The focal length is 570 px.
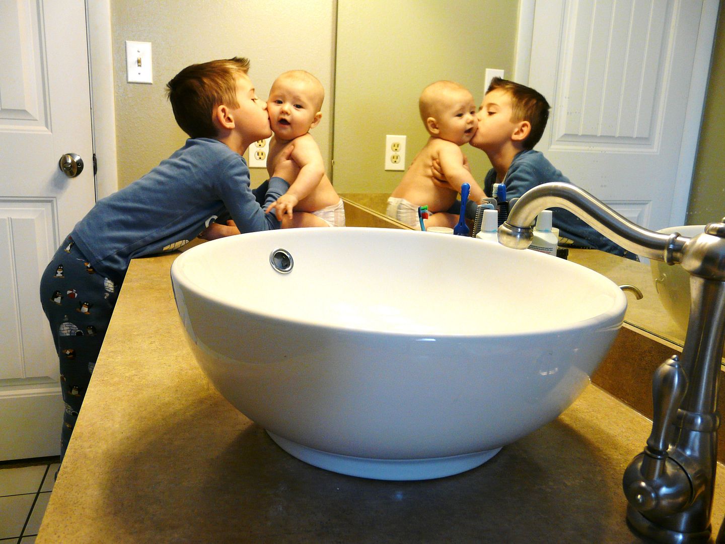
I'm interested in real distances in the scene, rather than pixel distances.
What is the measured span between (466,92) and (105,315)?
94 cm

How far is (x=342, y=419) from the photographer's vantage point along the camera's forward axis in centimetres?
38

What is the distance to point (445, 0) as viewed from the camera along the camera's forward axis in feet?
4.79

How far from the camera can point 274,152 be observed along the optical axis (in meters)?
1.73

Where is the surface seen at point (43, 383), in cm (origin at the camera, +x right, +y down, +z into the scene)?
(-107, 38, 192)

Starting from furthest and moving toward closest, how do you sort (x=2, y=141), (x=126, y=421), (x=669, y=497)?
1. (x=2, y=141)
2. (x=126, y=421)
3. (x=669, y=497)

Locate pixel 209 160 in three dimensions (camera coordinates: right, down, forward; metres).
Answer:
(-0.36, -0.26, 1.33)

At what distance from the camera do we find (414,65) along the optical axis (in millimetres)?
1558

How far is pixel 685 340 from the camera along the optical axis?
1.21 feet

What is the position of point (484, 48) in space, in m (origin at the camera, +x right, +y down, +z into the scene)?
(0.27, -0.49, 1.25)

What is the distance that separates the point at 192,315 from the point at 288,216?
3.59ft

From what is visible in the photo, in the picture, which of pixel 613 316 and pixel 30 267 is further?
pixel 30 267

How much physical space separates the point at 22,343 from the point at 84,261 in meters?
0.86

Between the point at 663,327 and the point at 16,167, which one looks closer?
the point at 663,327

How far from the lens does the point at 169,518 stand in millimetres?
390

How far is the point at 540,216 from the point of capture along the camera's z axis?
82 centimetres

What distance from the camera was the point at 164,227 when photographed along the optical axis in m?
1.31

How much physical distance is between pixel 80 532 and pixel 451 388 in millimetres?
259

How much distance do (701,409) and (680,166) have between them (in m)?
0.38

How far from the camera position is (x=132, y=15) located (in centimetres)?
169

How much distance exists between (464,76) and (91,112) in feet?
3.81

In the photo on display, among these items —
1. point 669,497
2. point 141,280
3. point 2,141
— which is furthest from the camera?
point 2,141

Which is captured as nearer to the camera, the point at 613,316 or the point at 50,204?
the point at 613,316
